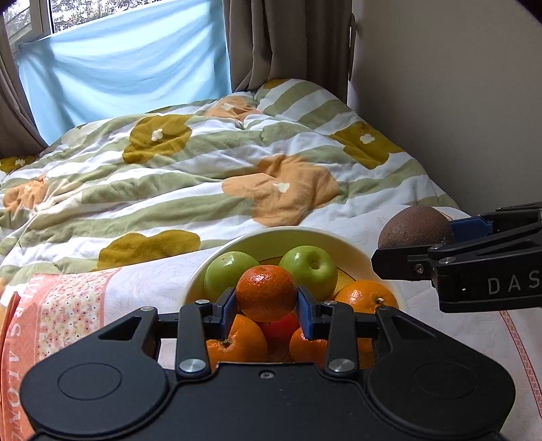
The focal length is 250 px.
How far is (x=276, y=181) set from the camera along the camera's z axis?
64.4 cm

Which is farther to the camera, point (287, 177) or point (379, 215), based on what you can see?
point (287, 177)

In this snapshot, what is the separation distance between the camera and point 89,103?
0.976 meters

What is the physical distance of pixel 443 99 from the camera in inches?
25.19

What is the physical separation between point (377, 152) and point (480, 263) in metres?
0.739

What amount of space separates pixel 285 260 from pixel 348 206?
1.391ft

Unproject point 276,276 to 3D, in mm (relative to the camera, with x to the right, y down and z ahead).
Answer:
(5, 22, 137)

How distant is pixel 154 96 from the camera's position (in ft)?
3.610

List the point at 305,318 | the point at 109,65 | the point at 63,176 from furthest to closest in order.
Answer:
the point at 109,65 > the point at 63,176 > the point at 305,318

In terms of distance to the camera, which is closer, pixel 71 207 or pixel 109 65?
pixel 71 207

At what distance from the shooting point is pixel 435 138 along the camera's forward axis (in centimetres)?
74.8

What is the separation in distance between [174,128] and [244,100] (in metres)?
0.397

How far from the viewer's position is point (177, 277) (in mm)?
259

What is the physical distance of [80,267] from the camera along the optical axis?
47.3cm

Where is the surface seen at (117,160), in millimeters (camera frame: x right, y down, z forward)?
(-499, -249, 710)

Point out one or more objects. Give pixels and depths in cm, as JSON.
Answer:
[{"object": "wall", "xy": [457, 102], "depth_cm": 58.5}, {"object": "blue sheet", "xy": [125, 64], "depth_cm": 92.5}, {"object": "flowered green-striped duvet", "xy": [203, 163], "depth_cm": 66.9}, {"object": "cream bowl", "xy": [271, 237], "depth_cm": 25.2}, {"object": "kiwi", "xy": [415, 227], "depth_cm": 13.4}, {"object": "small mandarin", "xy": [266, 293], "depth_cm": 13.2}]

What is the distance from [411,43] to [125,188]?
1138 millimetres

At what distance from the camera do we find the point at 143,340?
71mm
